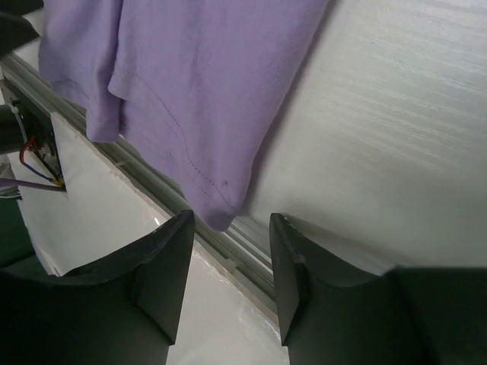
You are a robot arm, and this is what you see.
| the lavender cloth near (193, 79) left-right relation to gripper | left |
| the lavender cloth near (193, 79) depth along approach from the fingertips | 6 cm |
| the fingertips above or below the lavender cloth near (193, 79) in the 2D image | below |
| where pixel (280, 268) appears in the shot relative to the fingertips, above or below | below |
